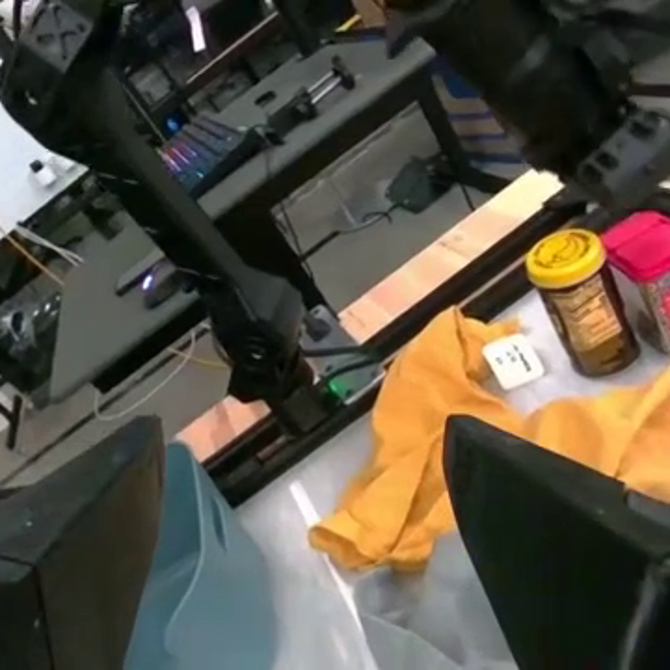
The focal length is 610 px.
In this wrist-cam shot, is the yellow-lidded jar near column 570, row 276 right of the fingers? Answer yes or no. Yes
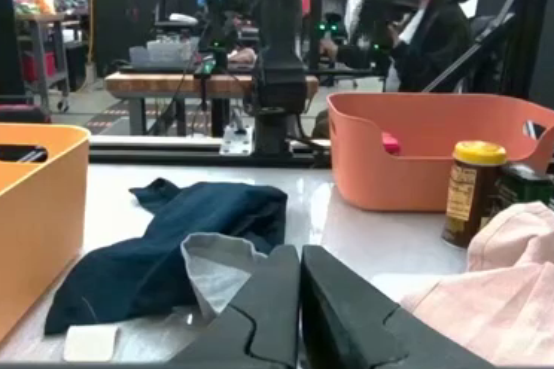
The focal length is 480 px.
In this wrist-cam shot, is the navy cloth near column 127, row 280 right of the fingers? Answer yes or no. No
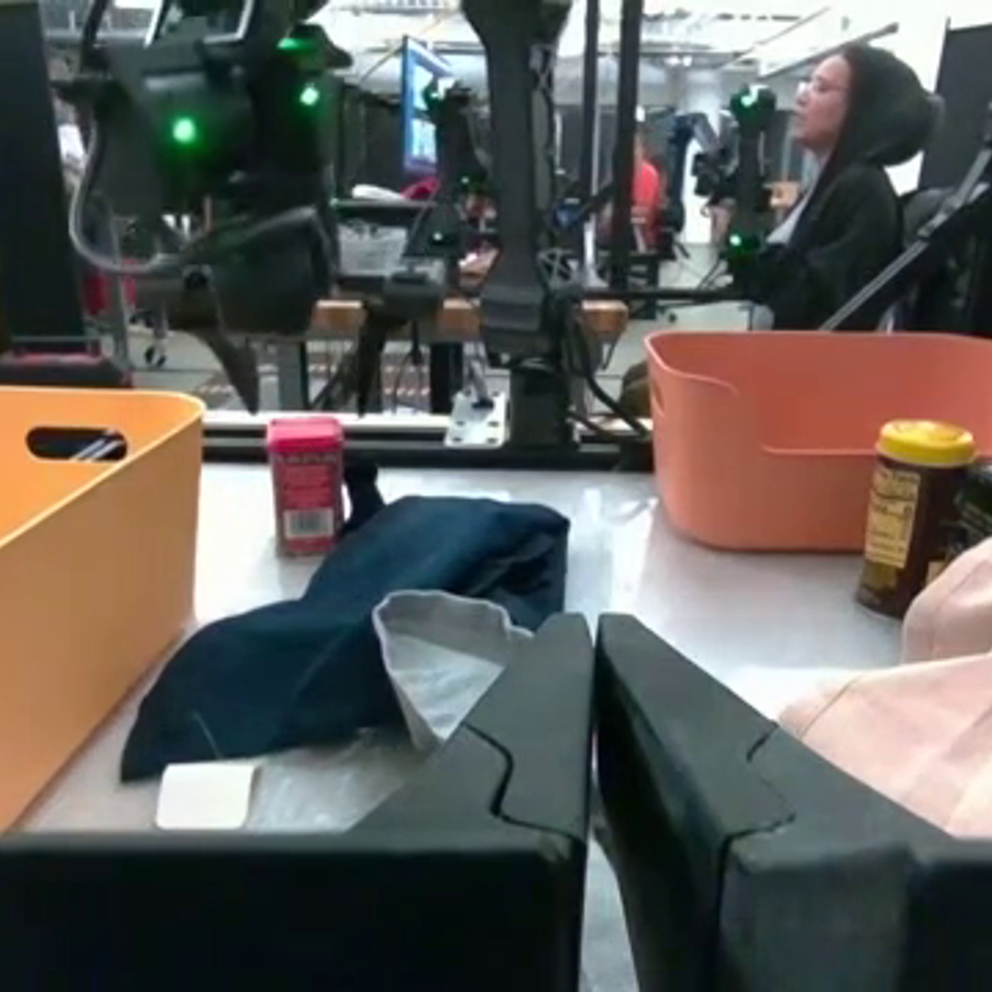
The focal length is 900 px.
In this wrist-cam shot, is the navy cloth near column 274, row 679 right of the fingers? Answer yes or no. No
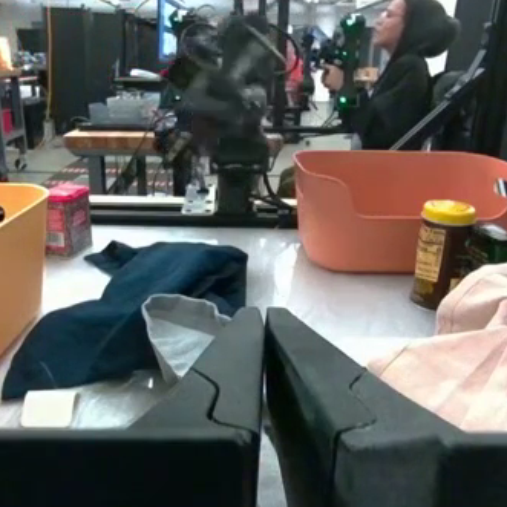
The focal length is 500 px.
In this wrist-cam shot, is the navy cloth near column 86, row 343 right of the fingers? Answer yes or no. No
